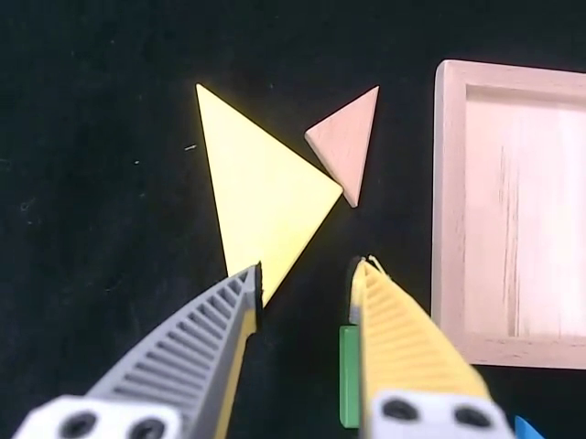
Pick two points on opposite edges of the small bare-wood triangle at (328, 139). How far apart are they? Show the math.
Actual size ≈ 2.5 cm
Endpoints: (305, 135), (367, 147)
Apparent size = √((367 − 305)² + (147 − 135)²) = 63 px
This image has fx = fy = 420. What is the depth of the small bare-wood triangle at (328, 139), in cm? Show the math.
Distance = focal length × actual size / apparent size = 420 × 2.5 / 63 = 16.7 cm
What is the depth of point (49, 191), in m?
0.153
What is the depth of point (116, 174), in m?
0.156
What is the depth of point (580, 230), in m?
0.169
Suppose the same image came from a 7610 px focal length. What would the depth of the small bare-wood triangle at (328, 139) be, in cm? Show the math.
Distance = focal length × actual size / apparent size = 7610 × 2.5 / 63 = 302.0 cm
